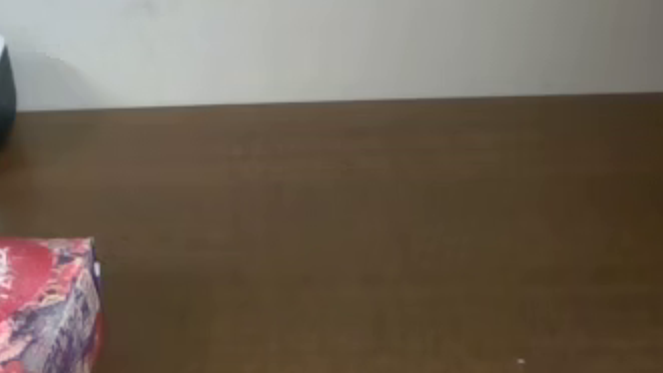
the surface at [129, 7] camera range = 56.7 cm
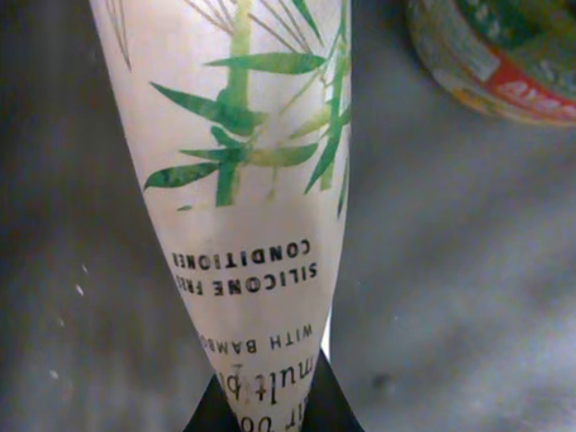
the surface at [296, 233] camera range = 6.2 cm
